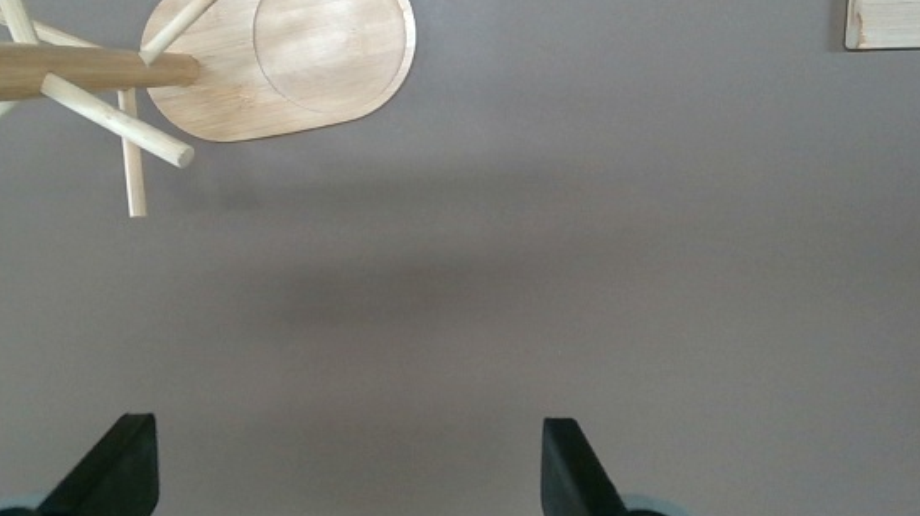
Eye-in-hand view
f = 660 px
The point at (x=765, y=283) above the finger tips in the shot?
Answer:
Yes.
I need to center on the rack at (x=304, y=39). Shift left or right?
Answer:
My answer: left.
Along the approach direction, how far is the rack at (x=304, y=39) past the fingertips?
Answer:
That'd be 36 centimeters.
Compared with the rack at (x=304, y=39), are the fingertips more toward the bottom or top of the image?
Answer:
The fingertips are closer to the bottom edge than the rack at (x=304, y=39).
